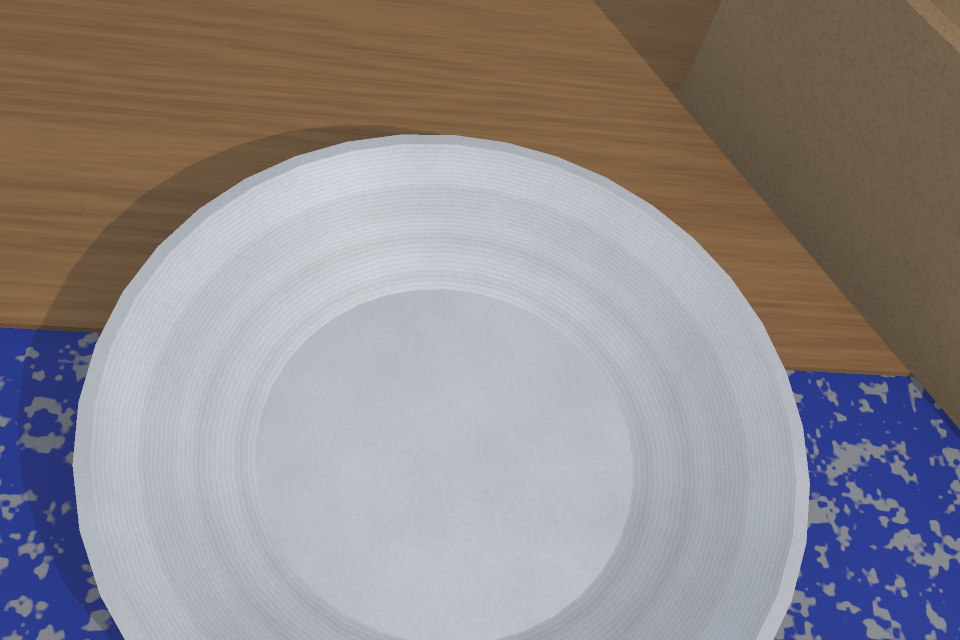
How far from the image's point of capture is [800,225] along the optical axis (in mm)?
270

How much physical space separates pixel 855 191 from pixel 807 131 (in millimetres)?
20

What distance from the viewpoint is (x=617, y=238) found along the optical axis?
0.242 metres

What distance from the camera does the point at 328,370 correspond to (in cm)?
22.8

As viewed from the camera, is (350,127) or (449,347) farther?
(350,127)

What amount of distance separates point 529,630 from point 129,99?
0.568 ft

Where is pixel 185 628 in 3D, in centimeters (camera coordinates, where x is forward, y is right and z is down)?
(18.1, -5.4, 5.7)

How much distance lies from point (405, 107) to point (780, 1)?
103 millimetres

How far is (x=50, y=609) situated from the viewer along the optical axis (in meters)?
0.199

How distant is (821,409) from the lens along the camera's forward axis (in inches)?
9.80

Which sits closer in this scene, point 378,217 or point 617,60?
point 378,217

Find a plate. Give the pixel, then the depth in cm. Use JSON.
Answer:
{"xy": [438, 414], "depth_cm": 22.6}

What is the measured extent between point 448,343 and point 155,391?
2.69 inches

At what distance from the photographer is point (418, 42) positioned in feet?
0.953

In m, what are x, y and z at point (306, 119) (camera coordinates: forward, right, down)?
(0.270, -0.048, -0.055)

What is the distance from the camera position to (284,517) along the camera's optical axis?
20.9 cm

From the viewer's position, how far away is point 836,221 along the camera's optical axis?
258 mm

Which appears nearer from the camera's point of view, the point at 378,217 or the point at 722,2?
the point at 378,217
